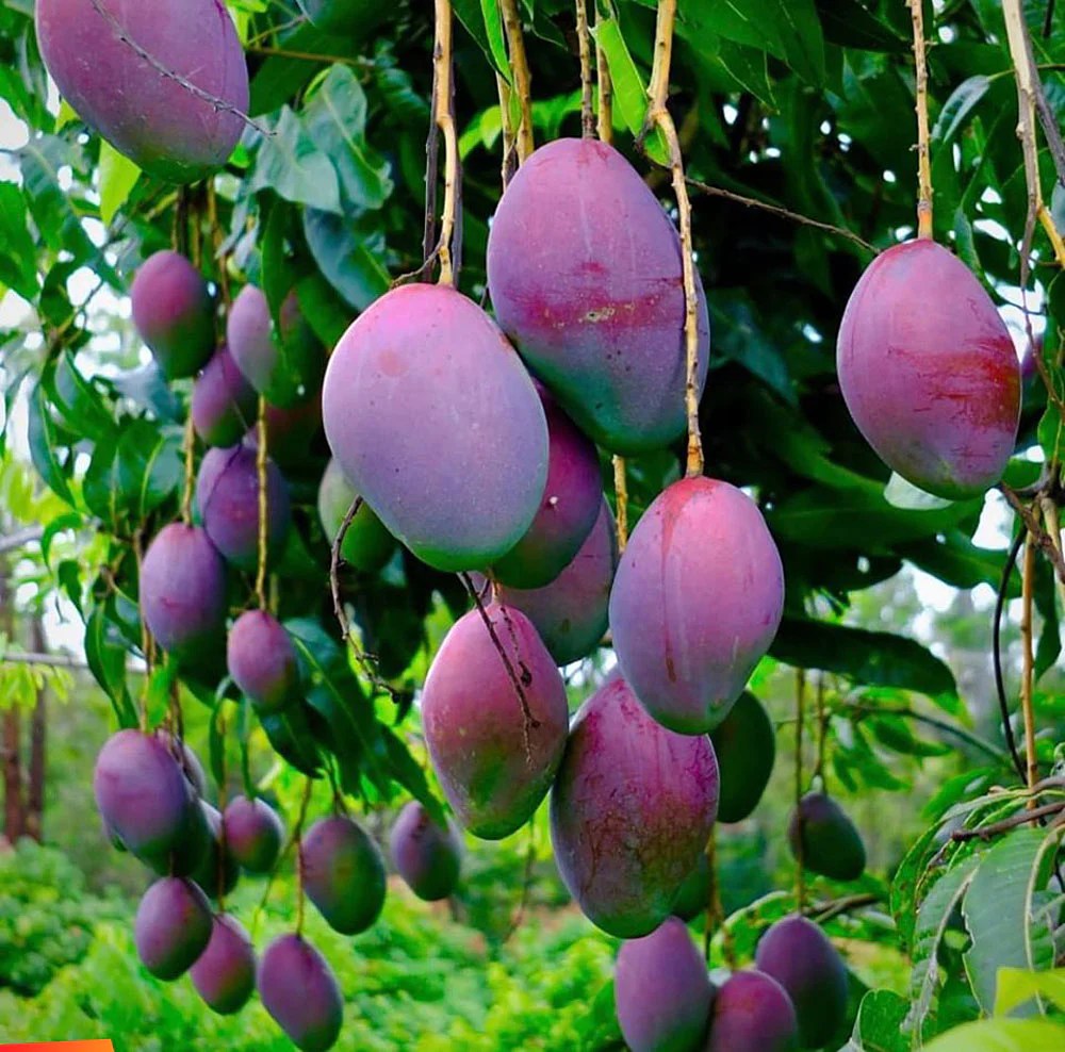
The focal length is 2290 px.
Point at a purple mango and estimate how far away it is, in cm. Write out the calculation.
Pixel: (437, 425)
Edge pixels: (388, 293), (490, 563)
Size in the image = sqrt((490 - 388)**2 + (563 - 293)**2) = 289 px
Physical size ~ 10.2 cm
Distance from the camera = focal length * physical size / size in the image = 2290 * 10.2 / 289 = 80.8 cm
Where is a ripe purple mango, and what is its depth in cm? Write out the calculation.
Pixel: (596, 294)
Edge pixels: (547, 145), (648, 449)
Size in the image = sqrt((648 - 547)**2 + (449 - 145)**2) = 320 px
Physical size ~ 11.9 cm
Distance from the camera = focal length * physical size / size in the image = 2290 * 11.9 / 320 = 85.2 cm
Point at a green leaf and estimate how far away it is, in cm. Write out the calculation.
Pixel: (862, 655)
Edge pixels: (776, 634), (953, 678)
Size in the image = sqrt((953 - 776)**2 + (678 - 634)**2) = 182 px
Physical size ~ 11.8 cm
Distance from the camera = focal length * physical size / size in the image = 2290 * 11.8 / 182 = 148.5 cm
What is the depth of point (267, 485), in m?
1.512
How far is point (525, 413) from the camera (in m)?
0.813
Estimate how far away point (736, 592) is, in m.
0.827
